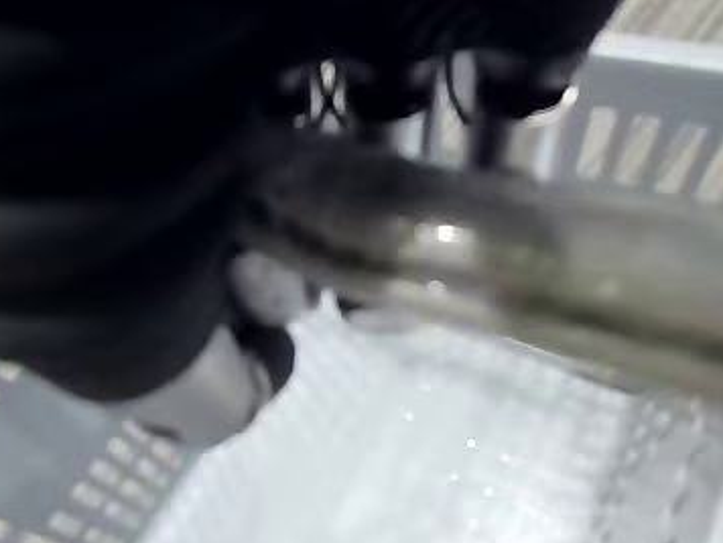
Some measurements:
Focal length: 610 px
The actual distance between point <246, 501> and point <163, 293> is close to 29.1 cm.
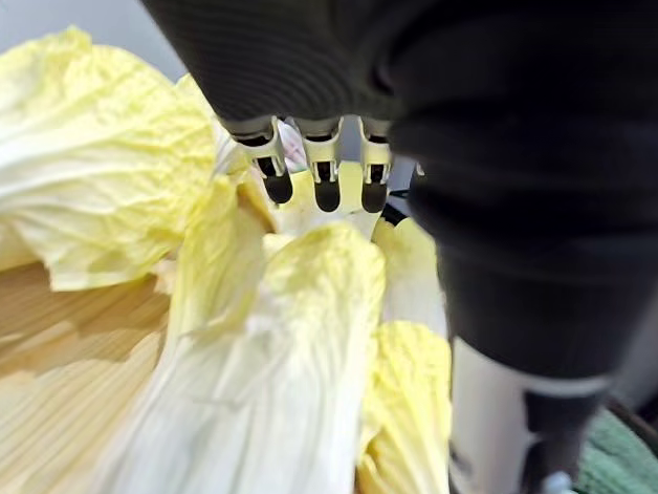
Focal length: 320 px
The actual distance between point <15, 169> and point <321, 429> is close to 21.1 cm.
